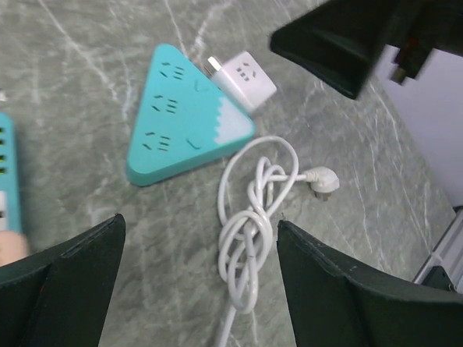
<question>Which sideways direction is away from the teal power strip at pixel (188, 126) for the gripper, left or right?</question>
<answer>right</answer>
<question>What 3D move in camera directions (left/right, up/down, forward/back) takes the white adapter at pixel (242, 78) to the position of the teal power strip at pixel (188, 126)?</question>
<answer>left by 5.4 centimetres, then down by 5.6 centimetres, then back by 2.7 centimetres</answer>
